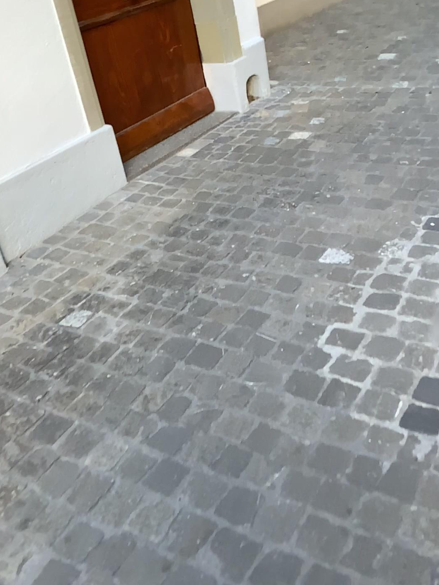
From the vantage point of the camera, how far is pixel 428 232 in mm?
2384

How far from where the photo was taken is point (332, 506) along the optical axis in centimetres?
149

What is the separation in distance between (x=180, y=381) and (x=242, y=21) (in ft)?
8.70

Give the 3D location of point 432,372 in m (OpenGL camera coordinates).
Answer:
(0.57, -0.21, -1.79)

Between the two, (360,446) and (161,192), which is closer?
(360,446)

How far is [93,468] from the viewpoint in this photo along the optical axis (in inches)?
67.6

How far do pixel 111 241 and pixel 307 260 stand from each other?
87 centimetres

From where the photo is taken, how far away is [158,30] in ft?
11.6

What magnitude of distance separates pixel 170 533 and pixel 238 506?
16cm

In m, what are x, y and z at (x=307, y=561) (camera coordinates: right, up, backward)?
(0.18, -0.55, -1.39)

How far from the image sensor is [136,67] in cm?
343

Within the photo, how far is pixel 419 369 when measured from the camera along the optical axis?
1806mm

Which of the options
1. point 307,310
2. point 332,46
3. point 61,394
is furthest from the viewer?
point 332,46

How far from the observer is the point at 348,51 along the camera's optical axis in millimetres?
4642

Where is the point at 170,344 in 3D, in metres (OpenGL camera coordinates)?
(-0.15, -0.16, -2.11)

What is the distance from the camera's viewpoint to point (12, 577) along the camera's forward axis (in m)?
1.50

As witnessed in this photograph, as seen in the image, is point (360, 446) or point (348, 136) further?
point (348, 136)

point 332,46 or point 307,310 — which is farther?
point 332,46

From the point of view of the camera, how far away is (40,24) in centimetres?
268

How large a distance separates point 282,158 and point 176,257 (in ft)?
3.15

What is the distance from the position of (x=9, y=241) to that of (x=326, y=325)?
1430 mm

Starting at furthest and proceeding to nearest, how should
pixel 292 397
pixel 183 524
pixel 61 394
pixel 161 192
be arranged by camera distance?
pixel 161 192
pixel 61 394
pixel 292 397
pixel 183 524

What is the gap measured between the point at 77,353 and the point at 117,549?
79 centimetres
